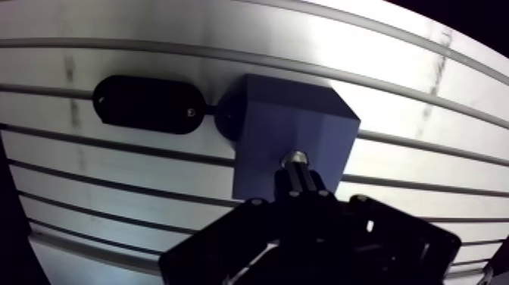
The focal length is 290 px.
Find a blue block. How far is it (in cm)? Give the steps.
Position in the image: (301, 119)
Edge pixels: (239, 136), (352, 142)
Apparent span = sqrt((352 - 239)**2 + (142 - 136)**2) = 113 px
True span ~ 7.4 cm
Depth = focal length * true span / apparent span = 290 * 7.4 / 113 = 19.0 cm
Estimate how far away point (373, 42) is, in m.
0.217
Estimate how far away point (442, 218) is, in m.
0.312
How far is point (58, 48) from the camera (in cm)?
22.0
